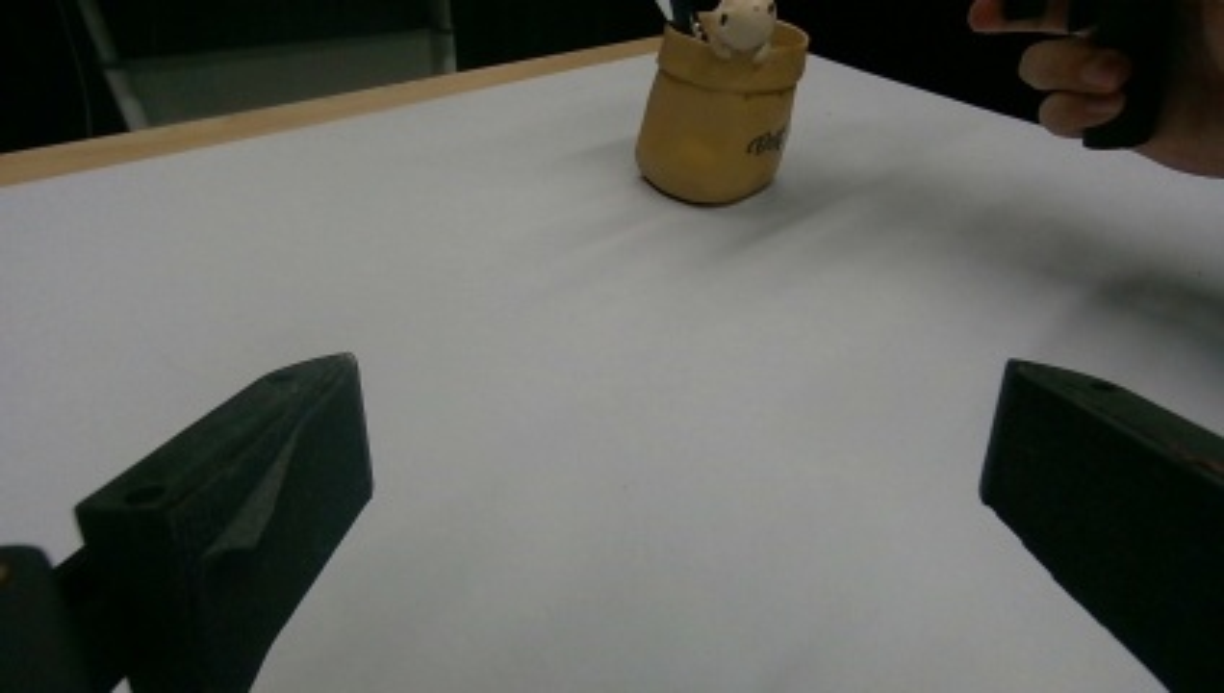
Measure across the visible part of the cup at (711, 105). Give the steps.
True size ≈ 7.4 cm
Endpoints: (651, 91), (789, 124)
Size in the image = √((789 - 651)² + (124 - 91)²) = 142 px
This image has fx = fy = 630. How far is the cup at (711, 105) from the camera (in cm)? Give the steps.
Distance = focal length · true size / size in the image = 630 · 7.4 / 142 = 32.8 cm
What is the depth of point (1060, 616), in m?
0.170
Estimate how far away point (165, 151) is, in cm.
37.7
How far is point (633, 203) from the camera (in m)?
0.332
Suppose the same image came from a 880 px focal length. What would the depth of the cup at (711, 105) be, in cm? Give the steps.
Distance = focal length · true size / size in the image = 880 · 7.4 / 142 = 45.9 cm
